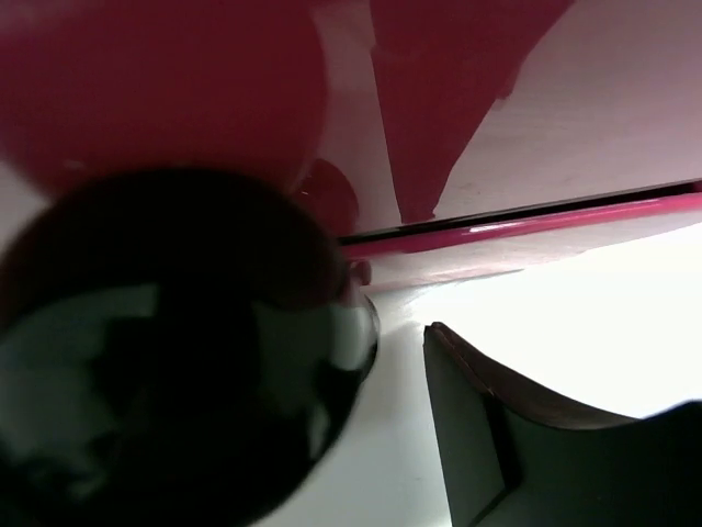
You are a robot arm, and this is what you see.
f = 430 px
Between the spot at pixel (479, 228) and the spot at pixel (384, 299), the one that lies farther from the camera is the spot at pixel (384, 299).
Along the camera's viewing axis, the spot at pixel (637, 281) is 18.1 centimeters out.
The camera's distance to the spot at pixel (501, 344) comes out to 17.9 centimeters.
The spot at pixel (430, 507) lies at roughly 17.1 centimeters from the camera.
Of the spot at pixel (382, 387) and the spot at pixel (490, 434), the camera is closer to the spot at pixel (490, 434).
